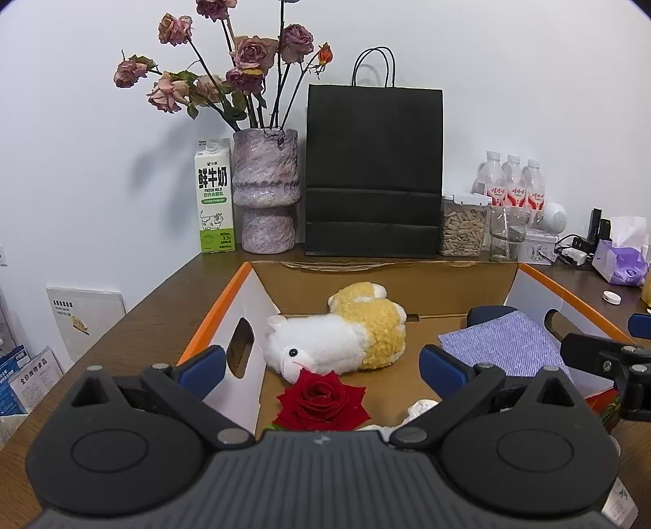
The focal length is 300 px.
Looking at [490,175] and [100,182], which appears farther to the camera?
[100,182]

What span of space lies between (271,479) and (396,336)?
0.208m

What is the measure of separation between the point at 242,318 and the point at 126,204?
66.5 centimetres

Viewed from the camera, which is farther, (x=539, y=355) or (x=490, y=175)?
(x=490, y=175)

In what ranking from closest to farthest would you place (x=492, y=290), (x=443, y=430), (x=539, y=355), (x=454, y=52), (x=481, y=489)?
(x=481, y=489) < (x=443, y=430) < (x=539, y=355) < (x=492, y=290) < (x=454, y=52)

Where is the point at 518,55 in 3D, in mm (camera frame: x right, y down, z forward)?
(484, -539, 488)

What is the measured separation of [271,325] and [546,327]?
0.926 ft

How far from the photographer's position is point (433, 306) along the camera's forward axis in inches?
13.33

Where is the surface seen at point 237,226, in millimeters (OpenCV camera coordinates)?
(-183, -98, 619)

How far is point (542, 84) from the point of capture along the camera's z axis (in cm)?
50.7

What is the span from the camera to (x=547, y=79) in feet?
1.638

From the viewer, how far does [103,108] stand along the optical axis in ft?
1.901

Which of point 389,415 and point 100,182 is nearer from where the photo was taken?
point 389,415

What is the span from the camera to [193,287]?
43.4cm

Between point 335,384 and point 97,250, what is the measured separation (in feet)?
2.872

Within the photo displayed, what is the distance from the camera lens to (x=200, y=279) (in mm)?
467

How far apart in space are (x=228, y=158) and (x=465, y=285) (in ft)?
1.567

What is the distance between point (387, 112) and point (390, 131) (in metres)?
0.038

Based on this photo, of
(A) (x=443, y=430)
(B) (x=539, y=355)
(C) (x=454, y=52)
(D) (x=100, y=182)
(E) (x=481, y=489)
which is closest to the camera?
(E) (x=481, y=489)

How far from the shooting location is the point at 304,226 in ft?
2.033

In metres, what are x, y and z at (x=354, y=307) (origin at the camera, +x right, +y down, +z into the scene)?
(0.026, 0.029, 0.252)

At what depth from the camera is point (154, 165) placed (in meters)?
0.638

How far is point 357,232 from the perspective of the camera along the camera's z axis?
0.558 metres
